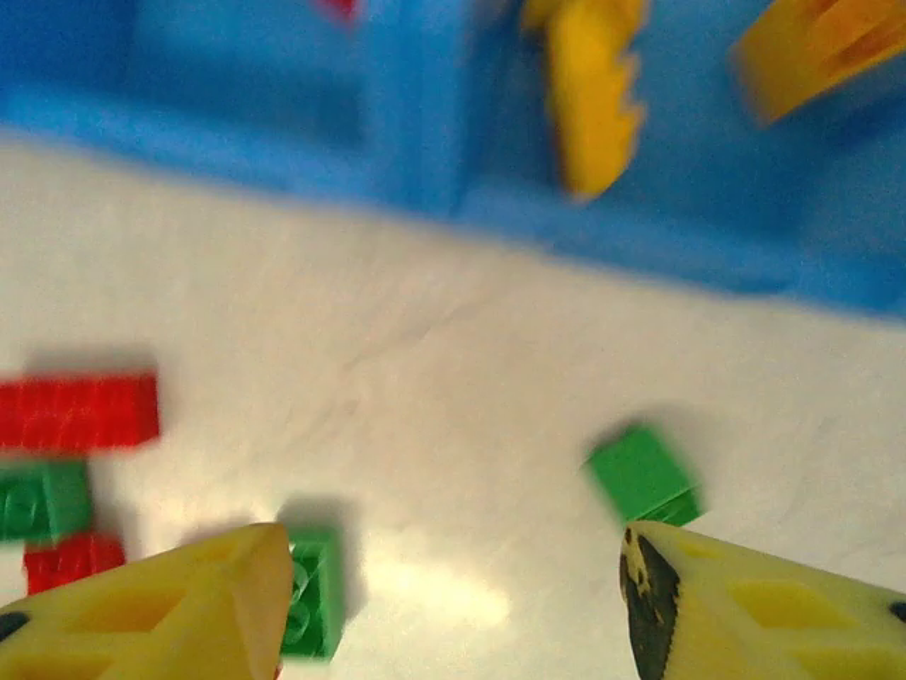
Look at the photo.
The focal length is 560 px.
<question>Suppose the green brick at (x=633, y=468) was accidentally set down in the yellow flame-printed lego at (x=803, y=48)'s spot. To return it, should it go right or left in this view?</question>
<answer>Left.</answer>
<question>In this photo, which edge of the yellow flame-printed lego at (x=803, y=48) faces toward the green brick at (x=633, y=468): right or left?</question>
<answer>Left.</answer>
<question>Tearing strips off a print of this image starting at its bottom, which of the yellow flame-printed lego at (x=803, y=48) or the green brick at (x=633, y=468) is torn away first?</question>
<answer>The green brick.</answer>
